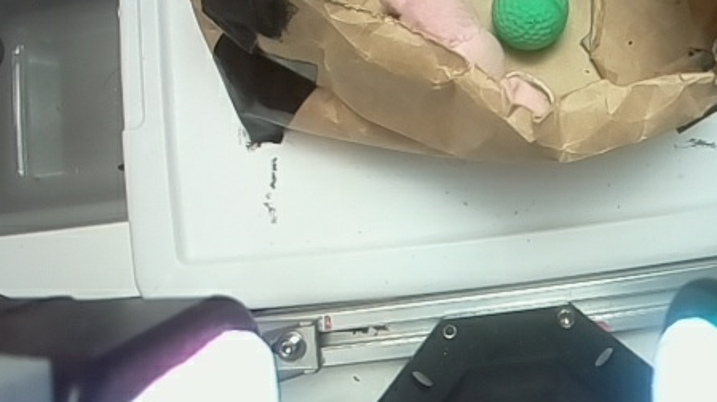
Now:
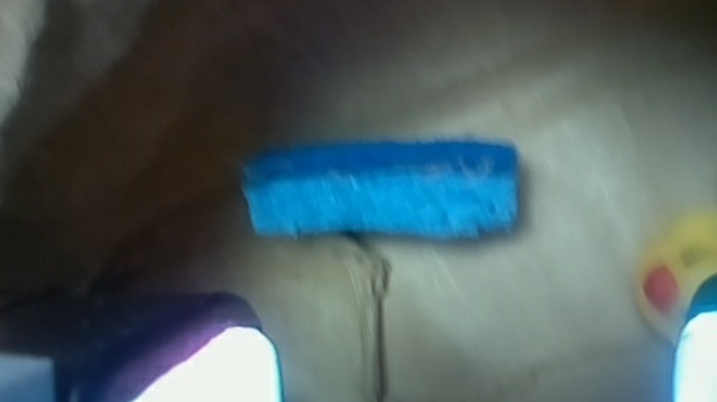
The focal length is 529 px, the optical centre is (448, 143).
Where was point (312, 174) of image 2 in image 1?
out of view
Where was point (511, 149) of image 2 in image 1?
out of view
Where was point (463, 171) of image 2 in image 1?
out of view
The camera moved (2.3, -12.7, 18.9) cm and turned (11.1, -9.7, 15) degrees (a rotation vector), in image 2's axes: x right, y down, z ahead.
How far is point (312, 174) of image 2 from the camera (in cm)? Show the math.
In image 1: out of view, so can't triangulate
Depth by eye: about 14.5 cm
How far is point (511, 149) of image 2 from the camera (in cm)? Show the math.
In image 1: out of view, so can't triangulate
Depth by eye: about 14.3 cm
